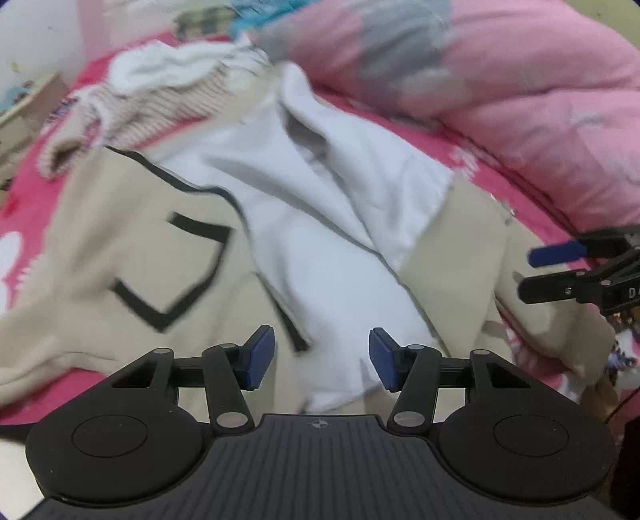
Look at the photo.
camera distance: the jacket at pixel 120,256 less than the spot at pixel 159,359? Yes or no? no
